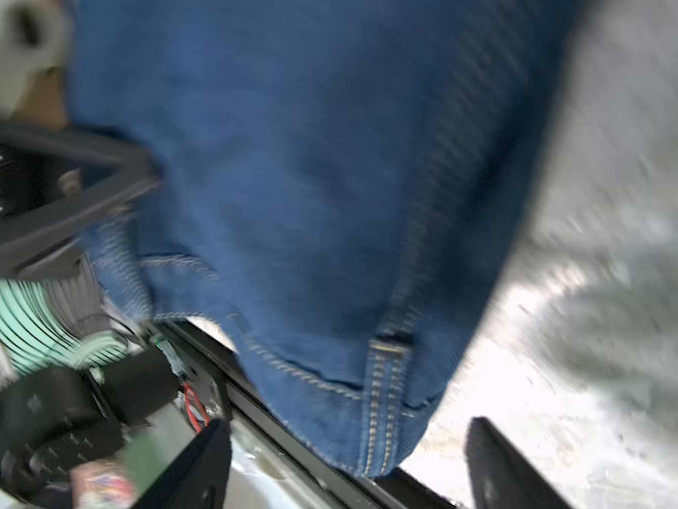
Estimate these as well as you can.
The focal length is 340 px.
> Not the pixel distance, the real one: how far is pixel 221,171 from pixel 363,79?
~56 millimeters
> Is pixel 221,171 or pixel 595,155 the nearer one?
pixel 595,155
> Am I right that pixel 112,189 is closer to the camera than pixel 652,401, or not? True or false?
false
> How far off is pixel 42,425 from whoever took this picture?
~262 millimeters
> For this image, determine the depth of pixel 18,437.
~253 millimeters
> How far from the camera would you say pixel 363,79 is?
~77 millimeters
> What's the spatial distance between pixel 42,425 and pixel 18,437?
~14 millimeters
